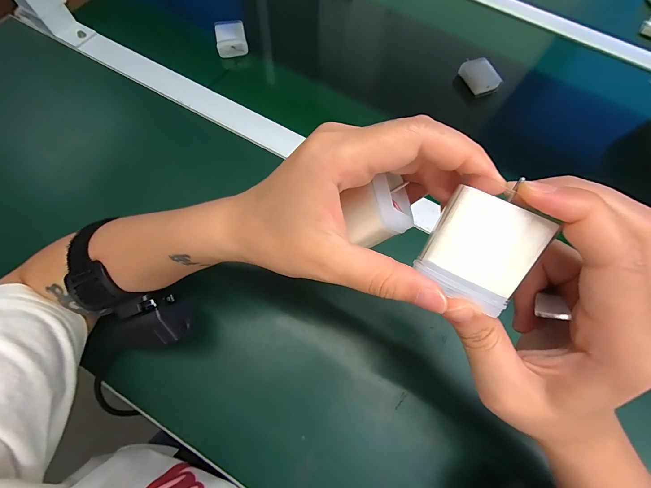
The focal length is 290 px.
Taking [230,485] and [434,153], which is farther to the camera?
[230,485]

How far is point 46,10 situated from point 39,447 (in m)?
0.55

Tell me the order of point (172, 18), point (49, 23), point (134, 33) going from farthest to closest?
point (172, 18), point (134, 33), point (49, 23)

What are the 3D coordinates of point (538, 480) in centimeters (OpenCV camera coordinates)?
(15.3, 17.0, 21.2)

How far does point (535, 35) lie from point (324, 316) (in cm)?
236.1

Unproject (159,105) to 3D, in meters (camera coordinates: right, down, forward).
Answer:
(-0.384, -0.321, 0.685)

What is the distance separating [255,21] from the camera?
0.77 meters

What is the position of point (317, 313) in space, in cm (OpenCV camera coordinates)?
(-0.8, 7.3, 30.8)

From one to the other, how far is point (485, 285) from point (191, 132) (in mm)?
868

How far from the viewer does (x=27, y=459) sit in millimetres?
170

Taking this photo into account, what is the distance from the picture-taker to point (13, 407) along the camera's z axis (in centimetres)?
16.7

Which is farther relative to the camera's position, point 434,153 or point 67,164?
point 67,164

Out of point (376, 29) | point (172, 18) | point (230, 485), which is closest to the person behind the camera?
point (230, 485)

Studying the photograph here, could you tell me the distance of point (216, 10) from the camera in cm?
73.8

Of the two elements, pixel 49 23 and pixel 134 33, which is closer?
pixel 49 23

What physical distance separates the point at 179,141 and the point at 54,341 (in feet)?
2.34

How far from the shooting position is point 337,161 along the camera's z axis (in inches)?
4.72

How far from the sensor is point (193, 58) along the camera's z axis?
74.4cm

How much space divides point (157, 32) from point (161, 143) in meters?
0.24

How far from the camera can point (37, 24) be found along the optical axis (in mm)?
447

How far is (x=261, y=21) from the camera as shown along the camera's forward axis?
0.78 meters

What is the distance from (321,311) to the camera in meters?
0.31

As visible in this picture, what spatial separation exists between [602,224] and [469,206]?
0.04 m
